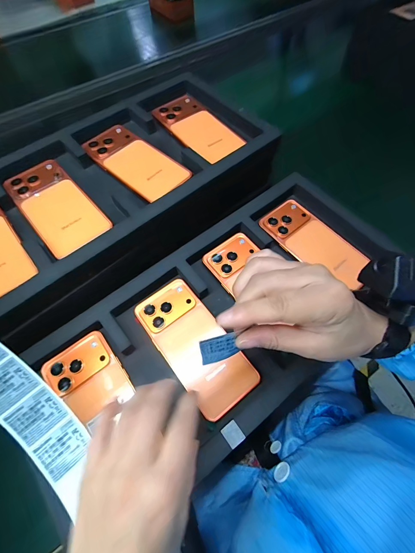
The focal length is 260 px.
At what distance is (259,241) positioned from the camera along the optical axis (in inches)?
14.39

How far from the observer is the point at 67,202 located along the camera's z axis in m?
0.333

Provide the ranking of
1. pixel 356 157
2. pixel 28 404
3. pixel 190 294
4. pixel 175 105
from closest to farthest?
pixel 28 404 < pixel 190 294 < pixel 175 105 < pixel 356 157

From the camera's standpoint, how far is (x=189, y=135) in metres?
0.390

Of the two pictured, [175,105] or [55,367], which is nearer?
[55,367]

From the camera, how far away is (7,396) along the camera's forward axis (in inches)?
8.71

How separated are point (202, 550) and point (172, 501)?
15.46 inches

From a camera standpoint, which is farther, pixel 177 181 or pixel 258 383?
pixel 177 181

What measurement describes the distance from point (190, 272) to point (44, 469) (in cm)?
23.8

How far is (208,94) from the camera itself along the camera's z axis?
420 mm

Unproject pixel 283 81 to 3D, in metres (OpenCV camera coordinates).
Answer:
(0.445, -1.146, 1.524)

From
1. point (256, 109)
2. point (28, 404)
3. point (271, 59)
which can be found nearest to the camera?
point (28, 404)

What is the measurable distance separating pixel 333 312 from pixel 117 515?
17.6 centimetres

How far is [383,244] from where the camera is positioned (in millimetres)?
346

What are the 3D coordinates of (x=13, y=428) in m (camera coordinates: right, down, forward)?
(-0.166, 0.130, 0.222)

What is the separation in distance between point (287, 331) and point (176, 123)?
14.41 inches

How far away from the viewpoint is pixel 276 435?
0.416 meters

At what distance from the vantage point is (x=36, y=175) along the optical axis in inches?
13.85

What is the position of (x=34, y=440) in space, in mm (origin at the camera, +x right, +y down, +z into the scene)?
(-150, 142, 225)

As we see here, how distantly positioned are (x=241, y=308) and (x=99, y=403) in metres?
0.218

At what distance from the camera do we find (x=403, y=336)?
20.0cm

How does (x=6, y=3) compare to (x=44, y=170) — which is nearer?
(x=44, y=170)

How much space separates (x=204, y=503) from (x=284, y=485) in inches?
10.13
